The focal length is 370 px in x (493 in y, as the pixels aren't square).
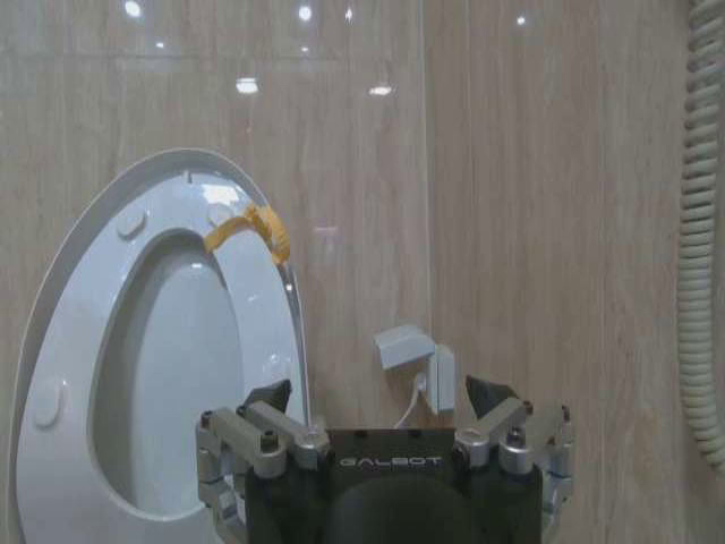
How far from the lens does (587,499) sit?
15.28 inches

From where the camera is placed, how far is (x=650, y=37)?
1.030 feet

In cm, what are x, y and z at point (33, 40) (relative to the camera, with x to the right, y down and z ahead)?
(-71.3, -37.6, 79.4)

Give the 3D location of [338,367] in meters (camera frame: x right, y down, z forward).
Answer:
(-0.065, 0.166, 0.879)

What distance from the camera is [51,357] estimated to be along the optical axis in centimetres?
49.8

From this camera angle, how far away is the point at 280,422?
0.144 m

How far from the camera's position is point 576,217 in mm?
402

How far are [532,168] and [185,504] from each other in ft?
1.991

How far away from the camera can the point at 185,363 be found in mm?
564

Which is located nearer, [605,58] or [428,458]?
[428,458]

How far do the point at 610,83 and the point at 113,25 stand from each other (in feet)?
3.116

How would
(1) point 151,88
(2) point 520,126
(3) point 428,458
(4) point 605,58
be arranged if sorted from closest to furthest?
(3) point 428,458 → (4) point 605,58 → (2) point 520,126 → (1) point 151,88

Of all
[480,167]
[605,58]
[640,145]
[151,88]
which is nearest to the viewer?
[640,145]

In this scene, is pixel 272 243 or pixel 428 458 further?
pixel 272 243

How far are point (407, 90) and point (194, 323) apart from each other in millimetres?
618

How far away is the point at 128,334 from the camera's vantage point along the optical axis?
54.4 cm

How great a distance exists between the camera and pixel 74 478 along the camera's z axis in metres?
0.478

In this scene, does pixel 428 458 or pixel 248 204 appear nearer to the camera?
pixel 428 458

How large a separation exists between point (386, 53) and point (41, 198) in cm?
80.2

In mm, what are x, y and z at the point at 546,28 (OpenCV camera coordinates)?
(222, -225, 449)

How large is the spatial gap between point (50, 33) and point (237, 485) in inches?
39.76

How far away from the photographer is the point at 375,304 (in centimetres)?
88.8

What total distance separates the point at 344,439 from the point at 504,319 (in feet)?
1.524
